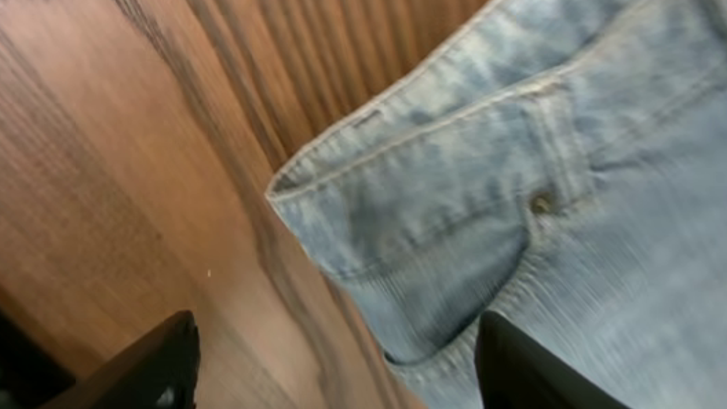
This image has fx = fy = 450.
Query: Does the denim seen at 592,99 sit on the left-hand side of the gripper in this picture?
Result: No.
Query: Please report the up or down distance, in the wrist camera image, between the gripper's pointing line and the denim seen at 592,99. Reply in plain English.
Result: 1.0 inches up.
Query: How far forward of the tool tip is the denim seen at 592,99, along the tool axis? Reply in plain English.
Result: 3.4 inches.
